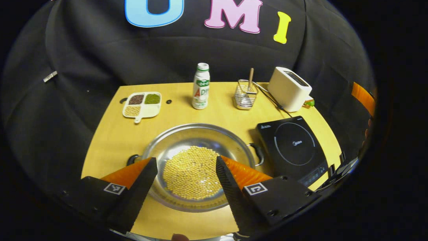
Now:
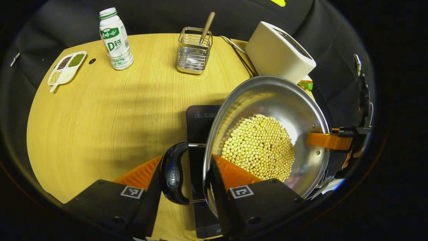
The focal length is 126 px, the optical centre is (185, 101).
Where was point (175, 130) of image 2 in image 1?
[250, 139]
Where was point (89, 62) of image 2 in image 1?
[167, 102]
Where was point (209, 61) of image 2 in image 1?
[251, 101]
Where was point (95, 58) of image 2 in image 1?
[170, 99]
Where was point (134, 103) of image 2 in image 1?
hidden
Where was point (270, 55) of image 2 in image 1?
[284, 91]
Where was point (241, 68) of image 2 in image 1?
[269, 103]
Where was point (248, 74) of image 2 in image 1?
[274, 106]
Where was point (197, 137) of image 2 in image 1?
[267, 136]
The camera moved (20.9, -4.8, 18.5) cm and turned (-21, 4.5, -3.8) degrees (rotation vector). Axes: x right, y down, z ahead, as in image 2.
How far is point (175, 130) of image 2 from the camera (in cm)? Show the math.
Same point in image 1: (250, 139)
Lens distortion: too large to triangulate
Depth by eye ≈ 24.1 cm
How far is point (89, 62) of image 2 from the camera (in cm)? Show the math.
Same point in image 1: (167, 102)
Lens distortion: too large to triangulate
Depth by eye ≈ 32.4 cm
